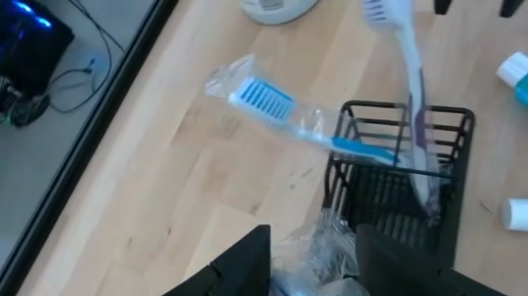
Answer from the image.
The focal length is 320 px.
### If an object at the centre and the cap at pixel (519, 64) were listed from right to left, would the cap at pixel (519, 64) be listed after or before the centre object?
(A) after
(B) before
B

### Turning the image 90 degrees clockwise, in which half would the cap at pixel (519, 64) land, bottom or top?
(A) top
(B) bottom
B

